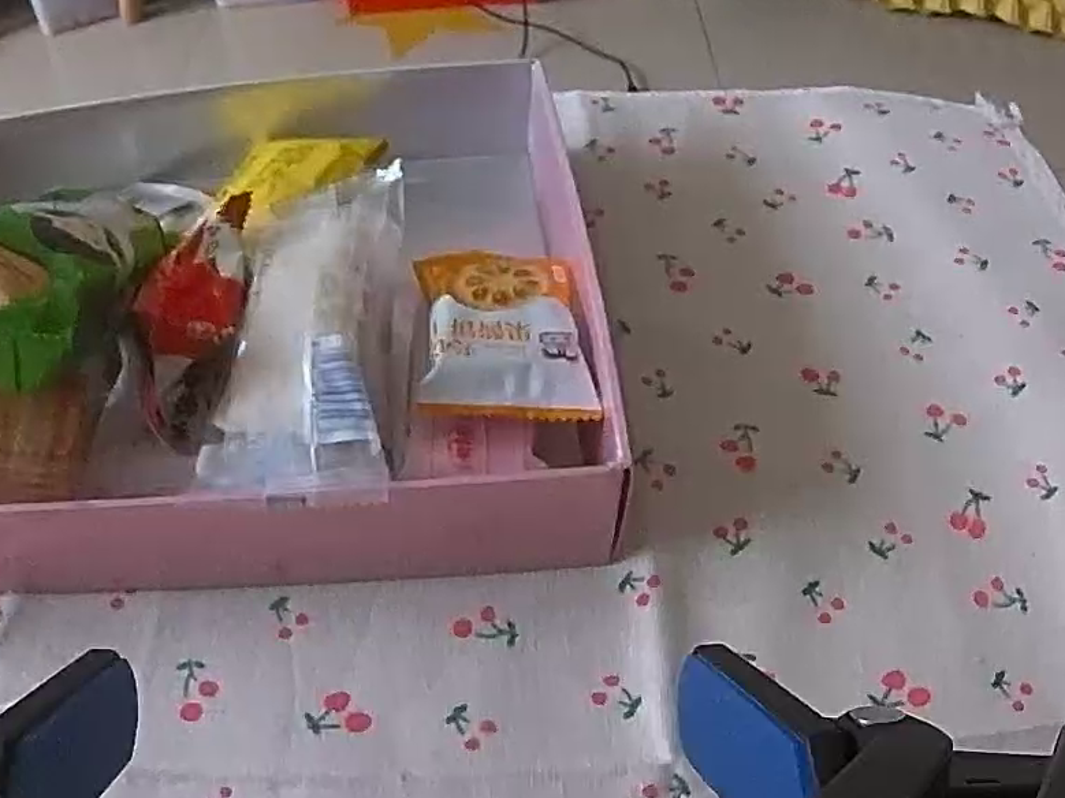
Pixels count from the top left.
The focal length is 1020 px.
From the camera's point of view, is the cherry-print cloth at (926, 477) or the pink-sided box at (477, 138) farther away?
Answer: pink-sided box
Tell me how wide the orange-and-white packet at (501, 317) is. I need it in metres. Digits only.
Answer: 0.042
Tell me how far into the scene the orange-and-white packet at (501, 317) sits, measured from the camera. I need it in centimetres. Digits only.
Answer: 29.2
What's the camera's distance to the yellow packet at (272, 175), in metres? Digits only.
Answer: 0.357
